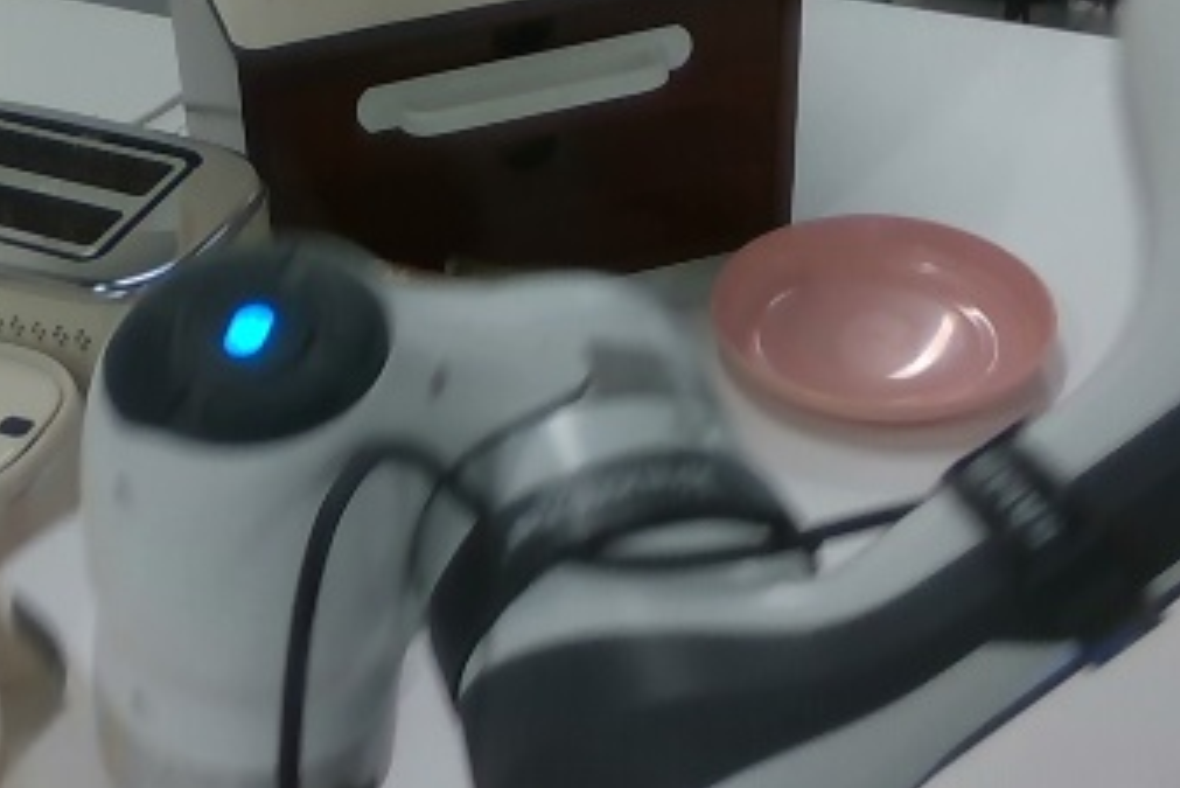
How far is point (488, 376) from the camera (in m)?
0.522
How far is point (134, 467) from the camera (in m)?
0.501
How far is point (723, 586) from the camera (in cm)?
49.0
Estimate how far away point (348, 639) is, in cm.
53.5
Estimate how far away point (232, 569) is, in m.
0.505
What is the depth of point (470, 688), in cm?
52.0
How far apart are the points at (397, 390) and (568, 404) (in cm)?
5.8
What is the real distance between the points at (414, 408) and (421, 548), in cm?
5.9
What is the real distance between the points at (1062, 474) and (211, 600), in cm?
19.8
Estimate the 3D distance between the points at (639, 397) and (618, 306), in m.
0.032
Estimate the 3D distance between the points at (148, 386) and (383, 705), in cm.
13.3
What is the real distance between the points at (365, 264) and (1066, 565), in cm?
17.3
